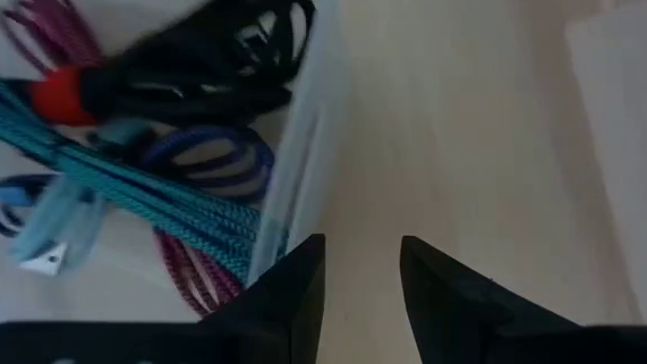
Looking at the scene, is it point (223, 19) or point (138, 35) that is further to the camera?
point (138, 35)

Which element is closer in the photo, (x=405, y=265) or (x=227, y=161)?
(x=405, y=265)

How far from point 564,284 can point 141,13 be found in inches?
8.45

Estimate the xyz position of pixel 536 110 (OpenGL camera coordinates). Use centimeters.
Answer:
(8.4, 2.8, -14.1)

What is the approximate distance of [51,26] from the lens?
14.1cm

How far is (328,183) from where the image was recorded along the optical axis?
0.516 feet

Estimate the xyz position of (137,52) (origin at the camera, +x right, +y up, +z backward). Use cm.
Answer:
(-5.7, 4.0, -11.5)

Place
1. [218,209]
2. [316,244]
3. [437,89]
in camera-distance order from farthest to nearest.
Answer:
[437,89]
[218,209]
[316,244]

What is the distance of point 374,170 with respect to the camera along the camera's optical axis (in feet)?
0.505

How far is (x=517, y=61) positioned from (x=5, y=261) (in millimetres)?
256

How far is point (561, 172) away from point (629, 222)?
0.108 feet

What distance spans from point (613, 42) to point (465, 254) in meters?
0.098

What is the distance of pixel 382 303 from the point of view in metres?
0.158

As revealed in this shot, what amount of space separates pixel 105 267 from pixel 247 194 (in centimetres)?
9.5

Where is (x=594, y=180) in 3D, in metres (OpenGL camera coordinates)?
(0.107, 0.000, -0.140)

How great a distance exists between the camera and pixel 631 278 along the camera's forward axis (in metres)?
0.140

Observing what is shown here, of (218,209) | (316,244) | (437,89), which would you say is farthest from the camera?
(437,89)

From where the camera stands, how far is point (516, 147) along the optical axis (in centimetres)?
14.4

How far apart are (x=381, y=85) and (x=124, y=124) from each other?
0.315ft

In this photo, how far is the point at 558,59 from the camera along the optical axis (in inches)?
5.46

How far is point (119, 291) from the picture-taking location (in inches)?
7.00

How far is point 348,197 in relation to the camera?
15.6 centimetres

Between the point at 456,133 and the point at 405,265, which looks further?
the point at 456,133
